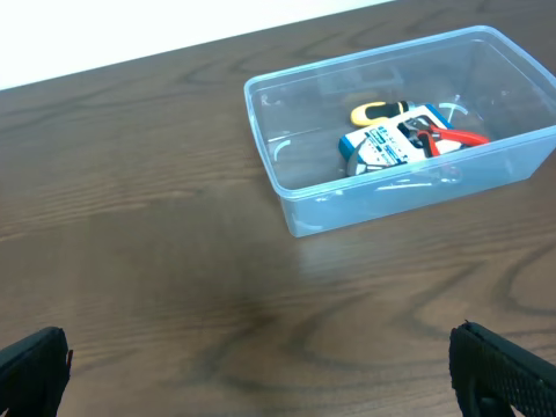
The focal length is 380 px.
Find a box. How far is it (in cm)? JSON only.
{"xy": [463, 70], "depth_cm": 49.4}
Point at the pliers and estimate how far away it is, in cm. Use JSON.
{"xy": [425, 132], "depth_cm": 45.0}
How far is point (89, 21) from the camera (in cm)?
61.7
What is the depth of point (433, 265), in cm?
39.5
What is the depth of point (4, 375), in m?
0.072
